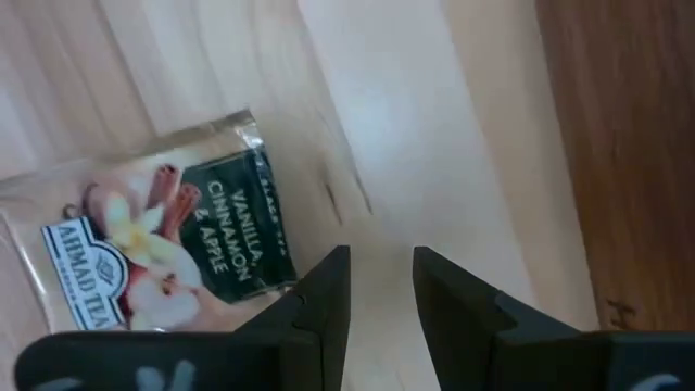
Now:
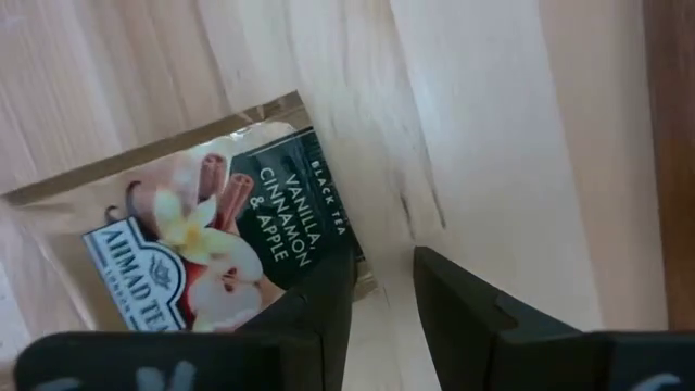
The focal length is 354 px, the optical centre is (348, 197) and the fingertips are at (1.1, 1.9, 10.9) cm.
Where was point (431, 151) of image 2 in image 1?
[355, 148]
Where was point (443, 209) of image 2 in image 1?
[369, 195]
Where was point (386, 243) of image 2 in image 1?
[311, 229]
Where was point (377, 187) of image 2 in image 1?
[300, 176]
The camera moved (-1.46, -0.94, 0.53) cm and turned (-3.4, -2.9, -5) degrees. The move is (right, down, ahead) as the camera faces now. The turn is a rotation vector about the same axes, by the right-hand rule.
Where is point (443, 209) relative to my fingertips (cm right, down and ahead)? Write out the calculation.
Same point in image 1: (369, 195)
Lens distortion: small
Corrected for the turn = (369, 195) rotated by (3.4, 2.9, 5) degrees = (388, 177)
Shift in x = 388 - 443 = -55 px
Pixels from centre = 388 - 348 = 40 px
Depth = (focal length * move right - pixels from centre * move ahead) / shift = (354 * (-1.46) - 40 * 0.53) / (-55) = (-516.84 - 21.2) / (-55) = -538.04 / (-55) = 9.8 cm
Right of the camera = (x - centre x) * depth / focal length = (443 - 348) * 9.8 / 354 = 2.6 cm
Down from the camera = (y - centre y) * depth / focal length = (209 - 197) * 9.8 / 354 = 0.3 cm
From the fingertips = (right, down, depth) - fingertips = (2.6, 0.3, 9.8) - (1.1, 1.9, 10.9) = (1.5, -1.6, -1.1) cm
If I closed now, would that point be between the fingertips? no
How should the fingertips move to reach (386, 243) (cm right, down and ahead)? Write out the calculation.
Same point in image 1: (311, 229)
Lens distortion: small
Corrected for the turn = (311, 229) rotated by (3.4, 2.9, 5) degrees = (327, 205)
Shift in x = 327 - 386 = -59 px
Pixels from centre = 327 - 348 = -21 px
Depth = (focal length * move right - pixels from centre * move ahead) / shift = (354 * (-1.46) - (-21) * 0.53) / (-59) = (-516.84 - (-11.13)) / (-59) = -505.71 / (-59) = 8.6 cm
Right of the camera = (x - centre x) * depth / focal length = (386 - 348) * 8.6 / 354 = 0.9 cm
Down from the camera = (y - centre y) * depth / focal length = (243 - 197) * 8.6 / 354 = 1.1 cm
From the fingertips = (right, down, depth) - fingertips = (0.9, 1.1, 8.6) - (1.1, 1.9, 10.9) = (-0.2, -0.8, -2.3) cm
If I closed now, would that point be between the fingertips? maybe
